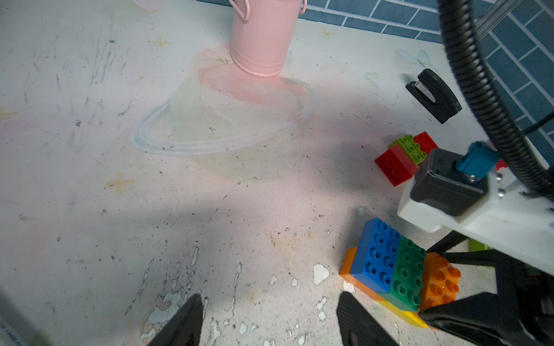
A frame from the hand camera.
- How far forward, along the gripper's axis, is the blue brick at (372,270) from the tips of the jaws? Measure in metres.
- 0.071 m
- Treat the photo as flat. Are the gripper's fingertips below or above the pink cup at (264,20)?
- below
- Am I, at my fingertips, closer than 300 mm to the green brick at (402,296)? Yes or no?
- yes
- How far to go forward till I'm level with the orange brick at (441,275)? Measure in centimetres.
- 7.0 cm
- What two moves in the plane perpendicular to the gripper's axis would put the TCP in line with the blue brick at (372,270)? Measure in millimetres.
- 99 mm to the right, 68 mm down
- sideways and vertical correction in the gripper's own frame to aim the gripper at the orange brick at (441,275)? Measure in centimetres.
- 16.9 cm to the right, 7.3 cm down
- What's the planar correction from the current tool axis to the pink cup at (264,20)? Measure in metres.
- 0.008 m to the left, 0.151 m up
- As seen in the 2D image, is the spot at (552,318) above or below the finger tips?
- below
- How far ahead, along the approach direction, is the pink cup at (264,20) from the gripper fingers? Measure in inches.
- 9.7 in
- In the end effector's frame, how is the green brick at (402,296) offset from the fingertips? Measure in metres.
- 0.126 m to the right, 0.084 m down, 0.058 m forward
